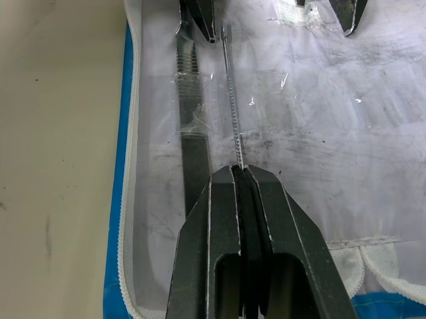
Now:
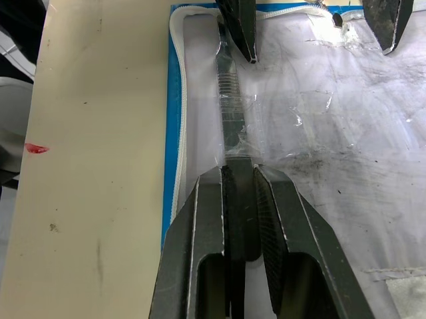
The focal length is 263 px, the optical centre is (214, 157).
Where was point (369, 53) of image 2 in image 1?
[330, 34]
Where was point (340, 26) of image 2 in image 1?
[302, 5]
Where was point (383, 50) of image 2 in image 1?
[344, 31]
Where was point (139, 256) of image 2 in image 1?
[88, 232]
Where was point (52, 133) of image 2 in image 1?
out of view
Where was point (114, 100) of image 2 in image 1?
[67, 76]
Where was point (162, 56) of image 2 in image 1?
[118, 32]
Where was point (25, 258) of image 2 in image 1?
out of view
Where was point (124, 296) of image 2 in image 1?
[72, 271]
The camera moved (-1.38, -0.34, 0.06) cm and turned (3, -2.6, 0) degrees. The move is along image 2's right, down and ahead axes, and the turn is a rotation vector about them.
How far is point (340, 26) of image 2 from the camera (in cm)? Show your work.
Match in image 1: (302, 5)
Lens distortion: small
With the camera's turn undone = (302, 5) rotated by (-3, 2.6, 0) degrees = (313, 21)
Disparity in x = 313 − 340 = -27 px
Pixels from centre = 313 − 214 = 99 px
Depth = (focal length × move right − pixels from centre × move ahead) / disparity = (263 × (-1.38) − 99 × 0.06) / (-27) = (-362.94 − 5.94) / (-27) = -368.88 / (-27) = 13.7 cm
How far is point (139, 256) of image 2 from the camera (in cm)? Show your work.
Match in image 1: (88, 232)
Lens distortion: small
With the camera's turn undone = (88, 232) rotated by (-3, 2.6, 0) degrees = (100, 245)
Disparity in x = 100 − 139 = -39 px
Pixels from centre = 100 − 214 = -114 px
Depth = (focal length × move right − pixels from centre × move ahead) / disparity = (263 × (-1.38) − (-114) × 0.06) / (-39) = (-362.94 − (-6.84)) / (-39) = -356.1 / (-39) = 9.1 cm
